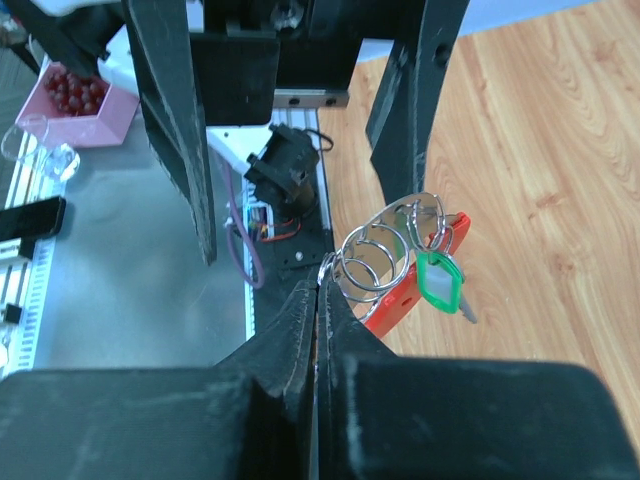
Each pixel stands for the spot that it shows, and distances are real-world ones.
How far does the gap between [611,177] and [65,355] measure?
78.8 cm

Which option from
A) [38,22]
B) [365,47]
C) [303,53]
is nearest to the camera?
[303,53]

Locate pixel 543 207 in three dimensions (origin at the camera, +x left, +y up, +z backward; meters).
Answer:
(-0.287, 0.042, -0.550)

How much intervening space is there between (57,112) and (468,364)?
92.8cm

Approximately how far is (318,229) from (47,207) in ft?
1.589

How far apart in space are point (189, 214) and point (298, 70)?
501 mm

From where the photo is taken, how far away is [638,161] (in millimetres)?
546

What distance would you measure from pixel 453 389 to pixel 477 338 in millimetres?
515

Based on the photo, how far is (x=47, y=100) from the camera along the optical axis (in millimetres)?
772

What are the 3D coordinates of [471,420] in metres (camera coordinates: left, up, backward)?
(-0.011, -0.013, -0.032)

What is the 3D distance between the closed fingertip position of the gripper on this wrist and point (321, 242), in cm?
44.3

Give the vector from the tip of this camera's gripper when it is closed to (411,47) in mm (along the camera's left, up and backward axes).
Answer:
(-45, 97, -28)

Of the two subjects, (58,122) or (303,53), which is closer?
(303,53)

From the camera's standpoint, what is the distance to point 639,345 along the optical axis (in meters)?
0.465

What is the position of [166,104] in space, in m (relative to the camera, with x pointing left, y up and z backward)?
(0.055, 0.048, -0.151)

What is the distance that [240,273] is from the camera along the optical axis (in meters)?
0.607

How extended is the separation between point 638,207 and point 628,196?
0.057ft

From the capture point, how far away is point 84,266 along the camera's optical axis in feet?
2.225

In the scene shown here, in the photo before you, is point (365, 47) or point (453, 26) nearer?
point (453, 26)

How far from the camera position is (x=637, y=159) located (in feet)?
1.795

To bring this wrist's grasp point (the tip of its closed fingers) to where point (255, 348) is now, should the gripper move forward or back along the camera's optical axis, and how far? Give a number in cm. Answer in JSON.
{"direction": "back", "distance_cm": 6.2}

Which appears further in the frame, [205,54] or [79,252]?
[79,252]

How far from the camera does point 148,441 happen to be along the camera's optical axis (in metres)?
0.031

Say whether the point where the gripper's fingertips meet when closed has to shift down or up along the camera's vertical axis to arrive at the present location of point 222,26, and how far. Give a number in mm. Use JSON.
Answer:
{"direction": "up", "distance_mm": 106}

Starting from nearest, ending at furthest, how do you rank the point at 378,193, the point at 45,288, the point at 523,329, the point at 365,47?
1. the point at 523,329
2. the point at 378,193
3. the point at 45,288
4. the point at 365,47

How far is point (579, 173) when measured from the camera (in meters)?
0.557

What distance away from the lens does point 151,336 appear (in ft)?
1.967
